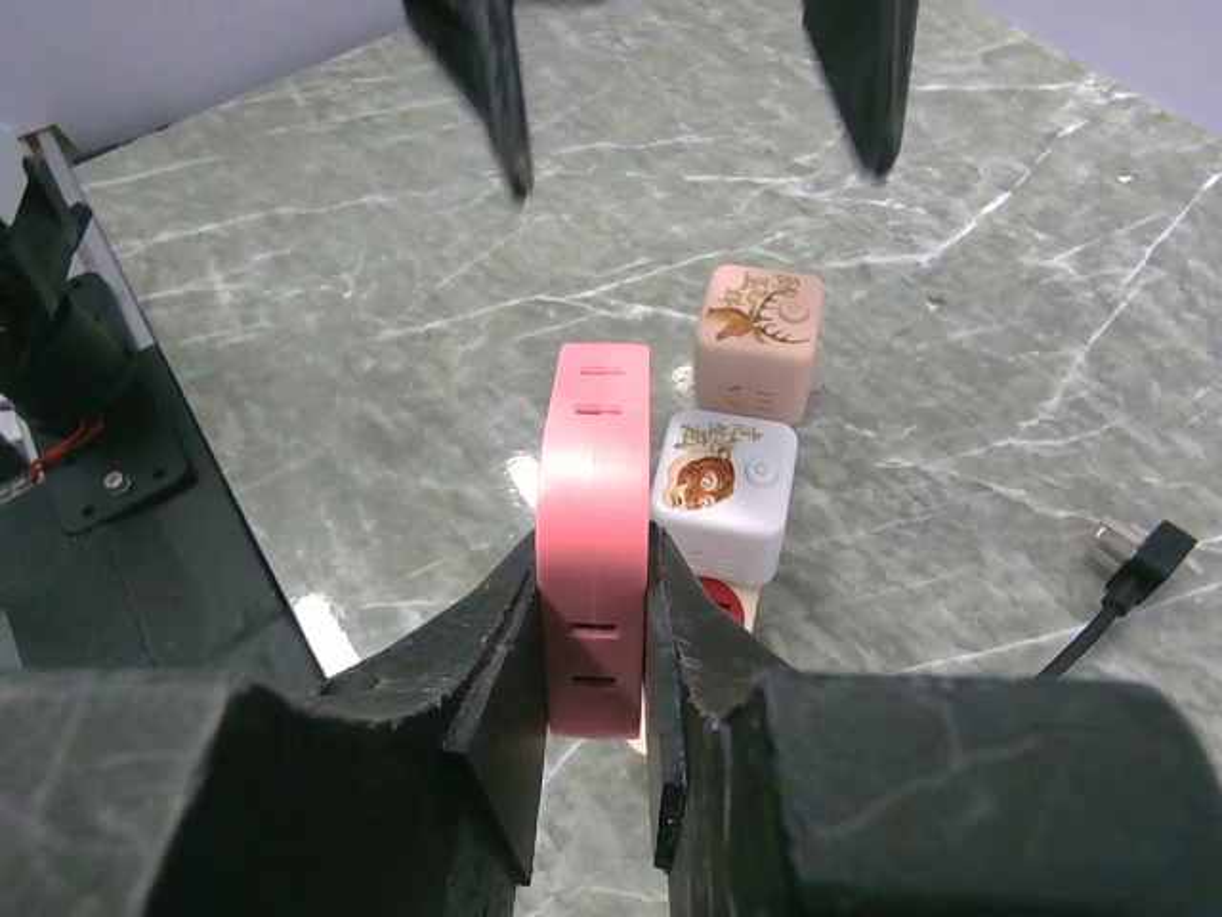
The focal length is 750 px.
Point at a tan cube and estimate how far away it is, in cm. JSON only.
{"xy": [760, 339], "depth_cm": 35.1}
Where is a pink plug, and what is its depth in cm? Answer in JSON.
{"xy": [598, 528], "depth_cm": 11.0}
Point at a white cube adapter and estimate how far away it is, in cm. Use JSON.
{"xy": [724, 495], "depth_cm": 31.0}
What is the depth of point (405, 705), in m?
0.067
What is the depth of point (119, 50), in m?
0.590
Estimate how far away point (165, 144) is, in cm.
59.2
